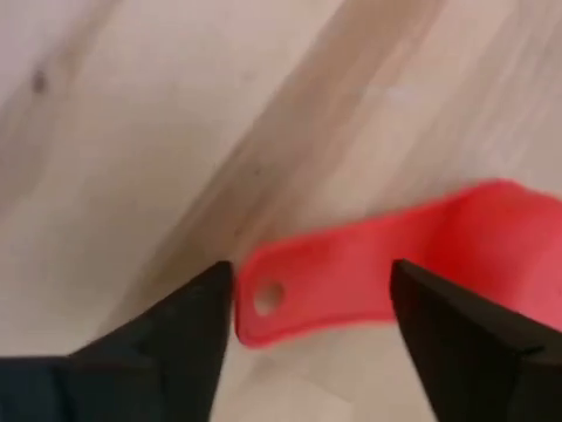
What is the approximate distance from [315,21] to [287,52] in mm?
12

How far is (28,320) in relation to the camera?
9.8cm

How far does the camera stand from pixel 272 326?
4.66 inches

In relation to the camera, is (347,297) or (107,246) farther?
(347,297)

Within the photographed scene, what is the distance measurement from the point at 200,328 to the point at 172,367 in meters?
0.015

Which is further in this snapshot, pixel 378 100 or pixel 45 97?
pixel 378 100

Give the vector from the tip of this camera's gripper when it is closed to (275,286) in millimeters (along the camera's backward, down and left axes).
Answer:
(-8, 3, 10)

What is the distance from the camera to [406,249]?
128 millimetres

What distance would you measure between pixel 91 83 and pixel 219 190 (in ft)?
0.138

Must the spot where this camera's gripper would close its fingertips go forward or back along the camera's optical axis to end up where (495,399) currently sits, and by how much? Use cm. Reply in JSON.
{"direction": "back", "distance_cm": 4.7}

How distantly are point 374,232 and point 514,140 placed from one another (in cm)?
7.7

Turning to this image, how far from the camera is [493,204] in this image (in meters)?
0.124

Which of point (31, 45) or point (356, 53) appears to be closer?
point (31, 45)

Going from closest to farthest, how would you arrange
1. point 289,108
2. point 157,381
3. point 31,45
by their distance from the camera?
point 157,381 → point 31,45 → point 289,108

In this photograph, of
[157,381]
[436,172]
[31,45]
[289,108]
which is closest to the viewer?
[157,381]

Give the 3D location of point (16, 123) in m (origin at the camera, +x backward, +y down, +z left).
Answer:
(-0.087, -0.020, 0.062)

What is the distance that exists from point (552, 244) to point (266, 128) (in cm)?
9.5

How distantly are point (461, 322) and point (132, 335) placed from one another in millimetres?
59

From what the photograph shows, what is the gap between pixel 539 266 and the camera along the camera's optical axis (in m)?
0.116

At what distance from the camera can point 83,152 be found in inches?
3.68

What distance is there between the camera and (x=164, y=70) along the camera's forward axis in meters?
0.096

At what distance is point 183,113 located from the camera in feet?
0.330

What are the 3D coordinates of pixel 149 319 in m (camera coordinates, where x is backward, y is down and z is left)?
(-0.069, 0.020, 0.024)

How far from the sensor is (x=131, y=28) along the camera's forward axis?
91 mm

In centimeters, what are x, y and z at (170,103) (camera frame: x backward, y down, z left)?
(-9.9, -2.8, 2.9)

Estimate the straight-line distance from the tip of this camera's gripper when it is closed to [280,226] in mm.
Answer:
20

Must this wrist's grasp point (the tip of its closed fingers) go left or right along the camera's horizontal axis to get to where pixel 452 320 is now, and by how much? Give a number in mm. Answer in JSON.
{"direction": "right", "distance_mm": 25}
